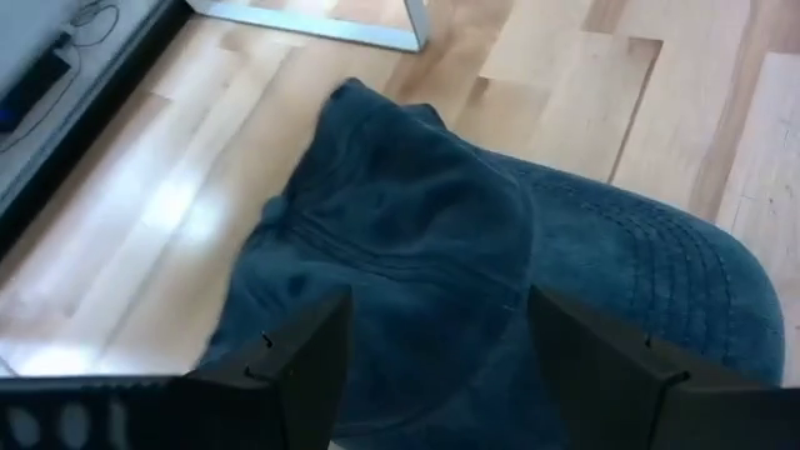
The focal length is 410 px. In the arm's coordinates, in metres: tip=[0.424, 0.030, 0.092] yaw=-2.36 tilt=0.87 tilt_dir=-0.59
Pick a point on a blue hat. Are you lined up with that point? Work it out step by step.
Blue hat: pixel (475, 275)
Where the gripper would land if it went straight down: (453, 325)
Offset right in the image ~ 0.008 m
Offset up in the image ~ 0.016 m
Image right, in the arm's axes = (cos(yaw), sin(yaw)) = (cos(-2.36), sin(-2.36)) = (-0.710, -0.704)
Image up, in the arm's axes = (-sin(yaw), cos(yaw)) = (0.704, -0.710)
Move = offset right * image right + offset up * image up = 0.008 * (-0.710, -0.704) + 0.016 * (0.704, -0.710) = (0.006, -0.017) m
New position = tip + move = (0.424, 0.030) + (0.006, -0.017) = (0.430, 0.013) m
Distance to move = sqrt(0.006**2 + (-0.017)**2) = 0.018 m
Lined up (within 0.02 m)? 0.018 < 0.02, so yes
